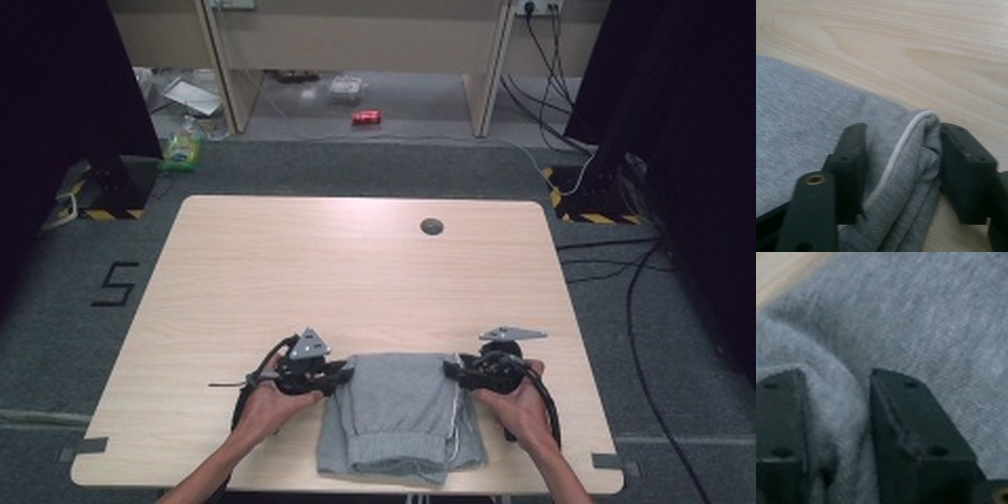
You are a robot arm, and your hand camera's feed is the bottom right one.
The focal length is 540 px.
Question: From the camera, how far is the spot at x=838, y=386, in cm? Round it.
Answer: about 10 cm

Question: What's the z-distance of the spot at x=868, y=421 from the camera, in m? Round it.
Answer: about 0.10 m

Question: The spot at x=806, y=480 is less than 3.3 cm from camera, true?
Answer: nope

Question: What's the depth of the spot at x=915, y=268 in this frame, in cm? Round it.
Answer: about 13 cm

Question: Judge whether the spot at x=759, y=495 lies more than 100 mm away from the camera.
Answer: nope

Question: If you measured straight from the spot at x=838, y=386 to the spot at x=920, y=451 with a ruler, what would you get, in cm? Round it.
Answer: about 3 cm

